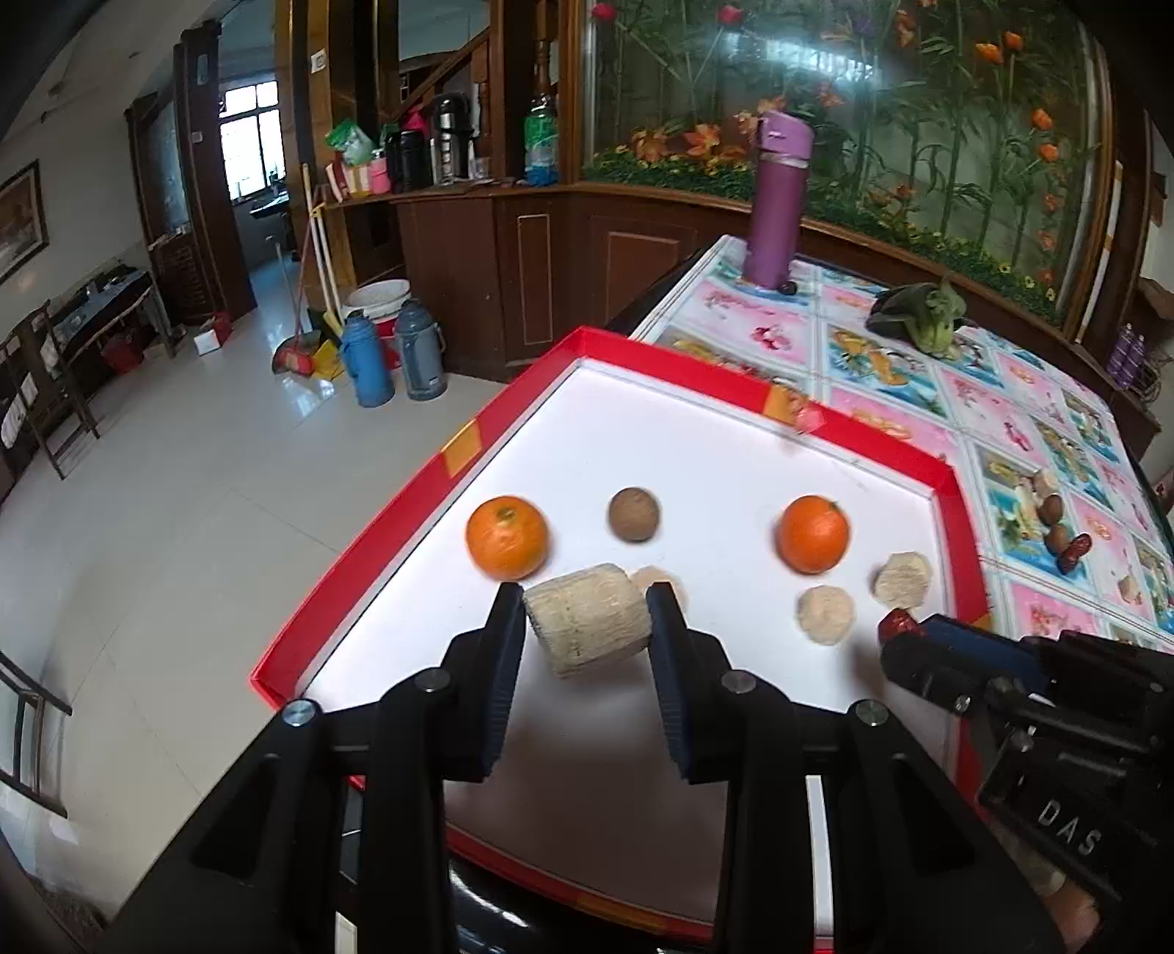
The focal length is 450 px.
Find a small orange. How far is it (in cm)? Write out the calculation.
Location: (507, 534)
Opposite edges: (494, 498), (521, 578)
Size in the image = √((521 − 494)² + (578 − 498)²) = 84 px
True size ≈ 3.1 cm
Depth = focal length × true size ÷ size in the image = 450 × 3.1 ÷ 84 = 16.6 cm
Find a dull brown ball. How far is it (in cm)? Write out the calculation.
Location: (633, 511)
Opposite edges: (633, 487), (633, 541)
Size in the image = 541 − 487 = 54 px
True size ≈ 2.2 cm
Depth = focal length × true size ÷ size in the image = 450 × 2.2 ÷ 54 = 18.3 cm
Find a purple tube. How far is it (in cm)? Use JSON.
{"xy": [784, 137], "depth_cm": 33.5}
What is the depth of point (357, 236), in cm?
151.1
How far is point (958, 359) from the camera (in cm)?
38.6
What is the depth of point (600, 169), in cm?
114.5
